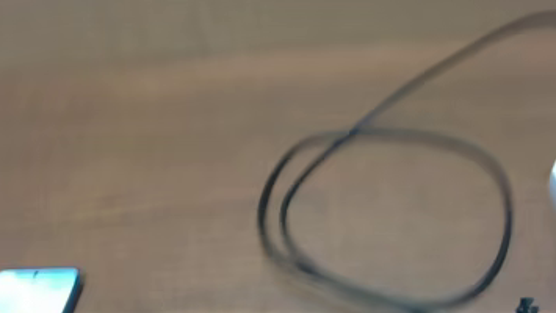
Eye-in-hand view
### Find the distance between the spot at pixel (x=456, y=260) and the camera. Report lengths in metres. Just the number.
0.354

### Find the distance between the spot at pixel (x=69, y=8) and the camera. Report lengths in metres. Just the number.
0.627

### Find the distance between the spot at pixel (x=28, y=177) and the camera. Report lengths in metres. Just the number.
0.494

